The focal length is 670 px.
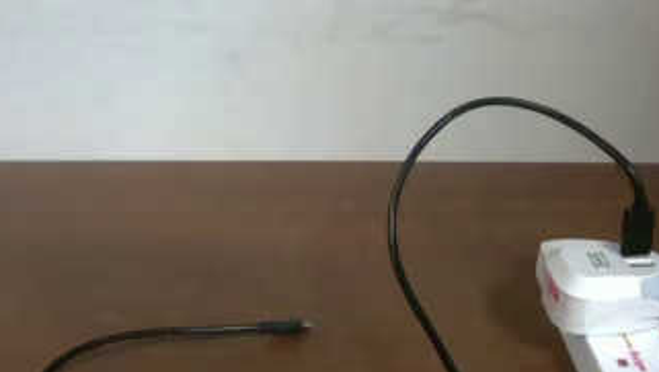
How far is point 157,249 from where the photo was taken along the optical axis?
48.4cm

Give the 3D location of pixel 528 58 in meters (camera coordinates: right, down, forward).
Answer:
(0.173, -0.110, 0.592)

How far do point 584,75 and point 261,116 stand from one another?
11.34 inches

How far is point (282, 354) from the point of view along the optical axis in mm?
379

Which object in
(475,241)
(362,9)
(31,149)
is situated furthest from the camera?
(31,149)

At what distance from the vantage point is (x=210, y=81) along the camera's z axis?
0.599 m

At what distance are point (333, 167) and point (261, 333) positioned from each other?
0.248 meters

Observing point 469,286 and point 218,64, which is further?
point 218,64

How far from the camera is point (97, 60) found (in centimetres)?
59.1

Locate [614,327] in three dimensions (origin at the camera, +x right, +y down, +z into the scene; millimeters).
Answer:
(151, 75, 350)

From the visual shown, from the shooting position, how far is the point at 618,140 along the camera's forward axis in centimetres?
62.3

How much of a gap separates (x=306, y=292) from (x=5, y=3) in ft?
1.213

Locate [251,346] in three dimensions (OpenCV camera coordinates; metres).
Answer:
(-0.046, 0.094, 0.386)

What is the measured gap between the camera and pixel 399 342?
1.277ft

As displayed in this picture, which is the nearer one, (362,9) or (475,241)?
(475,241)

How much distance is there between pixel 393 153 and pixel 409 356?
0.282m

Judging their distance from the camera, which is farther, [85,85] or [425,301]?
[85,85]

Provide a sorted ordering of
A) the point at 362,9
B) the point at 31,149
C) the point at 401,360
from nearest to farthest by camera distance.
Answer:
the point at 401,360
the point at 362,9
the point at 31,149

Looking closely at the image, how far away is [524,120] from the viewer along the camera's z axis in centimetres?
61.6

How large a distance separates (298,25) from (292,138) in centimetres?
10.3

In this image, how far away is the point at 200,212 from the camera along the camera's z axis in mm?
535

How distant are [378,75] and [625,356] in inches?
13.25

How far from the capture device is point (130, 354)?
1.238 ft
